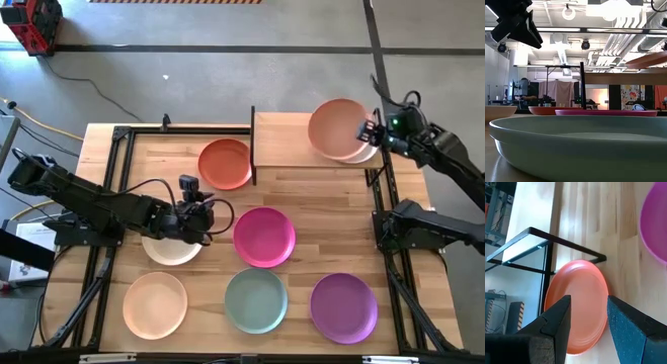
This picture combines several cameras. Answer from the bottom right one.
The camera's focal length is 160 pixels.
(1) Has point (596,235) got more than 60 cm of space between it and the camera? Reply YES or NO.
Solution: NO
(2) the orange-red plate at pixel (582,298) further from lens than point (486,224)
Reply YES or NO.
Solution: NO
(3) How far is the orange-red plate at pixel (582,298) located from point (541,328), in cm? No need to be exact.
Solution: ~31 cm
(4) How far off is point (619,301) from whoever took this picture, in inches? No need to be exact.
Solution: ~4 in
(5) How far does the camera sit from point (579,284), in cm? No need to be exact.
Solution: ~38 cm
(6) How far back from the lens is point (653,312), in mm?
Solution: ~255 mm
